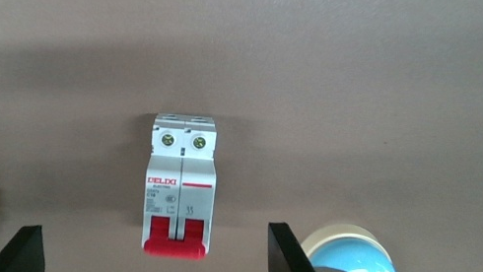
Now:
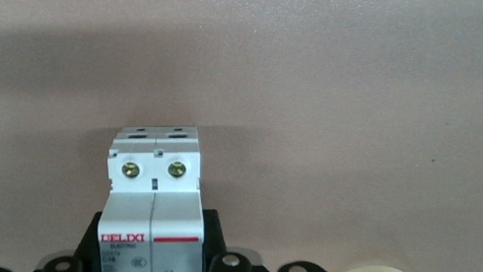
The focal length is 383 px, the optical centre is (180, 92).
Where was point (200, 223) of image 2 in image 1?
[214, 177]
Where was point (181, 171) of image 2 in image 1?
[202, 144]
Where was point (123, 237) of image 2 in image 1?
[162, 180]
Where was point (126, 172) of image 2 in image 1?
[164, 141]
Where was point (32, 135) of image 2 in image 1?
[86, 120]
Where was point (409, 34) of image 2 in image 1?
[365, 48]
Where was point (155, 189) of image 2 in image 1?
[182, 155]
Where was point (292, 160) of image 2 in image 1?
[279, 141]
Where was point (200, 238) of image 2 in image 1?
[213, 187]
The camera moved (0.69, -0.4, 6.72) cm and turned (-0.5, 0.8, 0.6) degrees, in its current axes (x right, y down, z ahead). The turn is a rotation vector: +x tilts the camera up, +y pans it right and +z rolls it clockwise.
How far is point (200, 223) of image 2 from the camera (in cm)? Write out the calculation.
In image 1: (214, 177)
Lens distortion: small
Without the rotation = (214, 177) rotated by (0.5, -0.8, -0.6) degrees = (209, 173)
Disparity in y = 173 − 223 = -50 px
Pixels from centre = 173 − 92 = 81 px
Depth = (focal length × move down − pixels from centre × move ahead) ÷ disparity = (383 × (-0.4) − 81 × 6.72) ÷ (-50) = (-153.2 − 544.32) ÷ (-50) = -697.52 ÷ (-50) = 14.0 cm
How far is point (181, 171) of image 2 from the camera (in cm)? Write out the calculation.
In image 1: (202, 144)
Lens distortion: small
Without the rotation = (202, 144) rotated by (0.5, -0.8, -0.6) degrees = (197, 140)
Disparity in y = 140 − 171 = -31 px
Pixels from centre = 140 − 92 = 48 px
Depth = (focal length × move down − pixels from centre × move ahead) ÷ disparity = (383 × (-0.4) − 48 × 6.72) ÷ (-31) = (-153.2 − 322.56) ÷ (-31) = -475.76 ÷ (-31) = 15.3 cm
